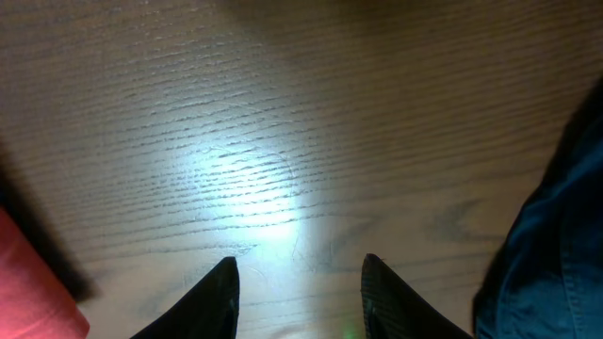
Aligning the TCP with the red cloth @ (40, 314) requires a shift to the left.
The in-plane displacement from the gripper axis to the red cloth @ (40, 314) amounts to 17 cm to the left and 10 cm down.
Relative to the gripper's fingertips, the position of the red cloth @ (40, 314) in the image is lower.
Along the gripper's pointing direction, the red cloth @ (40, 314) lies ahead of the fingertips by 7 cm.
